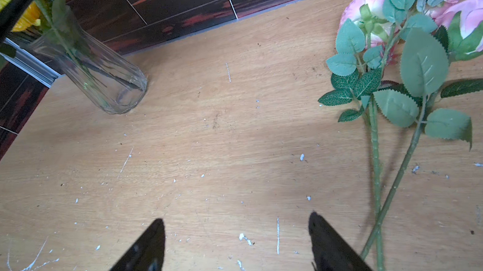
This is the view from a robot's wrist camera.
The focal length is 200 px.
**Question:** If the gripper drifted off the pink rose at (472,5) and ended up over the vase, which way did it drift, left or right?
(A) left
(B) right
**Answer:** A

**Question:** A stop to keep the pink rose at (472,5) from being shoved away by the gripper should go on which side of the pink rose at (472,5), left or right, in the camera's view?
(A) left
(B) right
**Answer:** B

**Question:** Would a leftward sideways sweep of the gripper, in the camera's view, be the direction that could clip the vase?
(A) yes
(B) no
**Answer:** A

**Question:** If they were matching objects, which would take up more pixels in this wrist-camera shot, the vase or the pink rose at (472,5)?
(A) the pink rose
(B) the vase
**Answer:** A

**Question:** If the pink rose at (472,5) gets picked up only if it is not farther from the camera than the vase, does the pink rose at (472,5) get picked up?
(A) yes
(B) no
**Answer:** A

